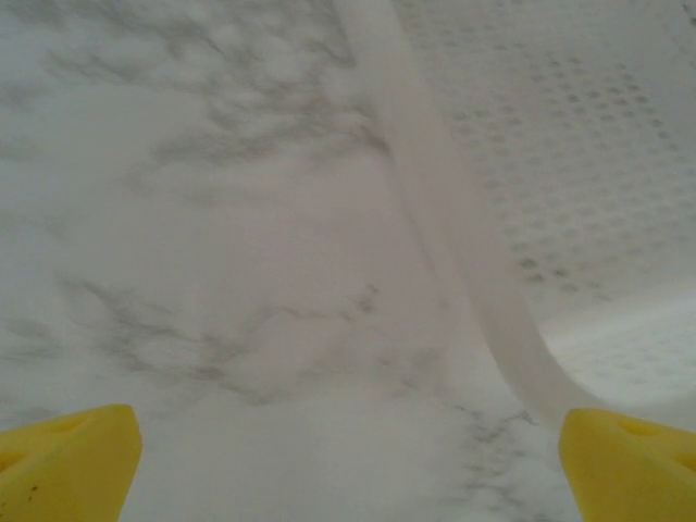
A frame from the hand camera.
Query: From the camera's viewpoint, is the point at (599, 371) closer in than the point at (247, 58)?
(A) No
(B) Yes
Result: B
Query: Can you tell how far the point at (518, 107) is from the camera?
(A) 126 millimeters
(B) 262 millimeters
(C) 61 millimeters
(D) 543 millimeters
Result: B
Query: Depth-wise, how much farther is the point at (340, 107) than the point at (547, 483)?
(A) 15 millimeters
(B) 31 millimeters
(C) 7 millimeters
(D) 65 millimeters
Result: D
